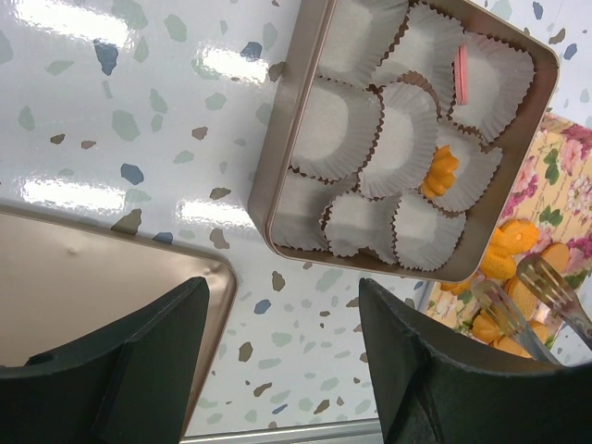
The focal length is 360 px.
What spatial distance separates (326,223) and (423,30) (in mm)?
157

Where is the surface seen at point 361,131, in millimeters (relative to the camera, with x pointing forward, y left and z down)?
(264, -43, -68)

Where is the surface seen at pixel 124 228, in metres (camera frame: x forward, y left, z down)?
(0.250, 0.124, 0.003)

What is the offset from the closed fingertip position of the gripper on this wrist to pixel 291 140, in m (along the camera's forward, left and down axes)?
(0.071, -0.002, -0.076)

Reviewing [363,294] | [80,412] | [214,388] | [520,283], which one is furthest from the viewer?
[520,283]

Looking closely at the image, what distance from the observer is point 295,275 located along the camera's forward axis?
1.004 feet

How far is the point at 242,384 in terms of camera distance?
0.324 m

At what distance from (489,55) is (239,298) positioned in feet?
0.909

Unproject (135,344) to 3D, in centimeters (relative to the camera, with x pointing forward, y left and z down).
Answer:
(8.3, 3.8, 2.8)

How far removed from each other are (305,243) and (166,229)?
0.102m

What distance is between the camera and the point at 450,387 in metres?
0.060

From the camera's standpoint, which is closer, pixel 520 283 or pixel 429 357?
pixel 429 357

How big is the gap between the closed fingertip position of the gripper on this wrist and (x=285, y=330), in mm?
186

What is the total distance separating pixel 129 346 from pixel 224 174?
192 millimetres

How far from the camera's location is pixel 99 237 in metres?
0.244

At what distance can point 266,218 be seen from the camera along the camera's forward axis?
0.231 metres

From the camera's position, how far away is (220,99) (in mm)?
244

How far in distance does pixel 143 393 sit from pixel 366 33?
0.843ft

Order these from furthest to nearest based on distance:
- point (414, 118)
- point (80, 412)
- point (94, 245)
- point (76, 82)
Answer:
point (414, 118), point (94, 245), point (76, 82), point (80, 412)

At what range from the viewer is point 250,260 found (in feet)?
0.946

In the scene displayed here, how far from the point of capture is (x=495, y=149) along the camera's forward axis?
0.289 m

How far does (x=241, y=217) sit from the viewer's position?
0.902 feet

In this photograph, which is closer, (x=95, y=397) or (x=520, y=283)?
(x=95, y=397)

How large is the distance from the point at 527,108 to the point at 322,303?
0.754ft

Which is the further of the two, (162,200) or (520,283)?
(520,283)

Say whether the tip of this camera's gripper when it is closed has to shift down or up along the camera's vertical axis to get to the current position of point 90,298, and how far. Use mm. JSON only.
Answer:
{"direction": "down", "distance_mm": 28}

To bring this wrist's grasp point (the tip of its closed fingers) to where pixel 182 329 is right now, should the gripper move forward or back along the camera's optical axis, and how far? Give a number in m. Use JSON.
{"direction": "back", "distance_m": 0.033}
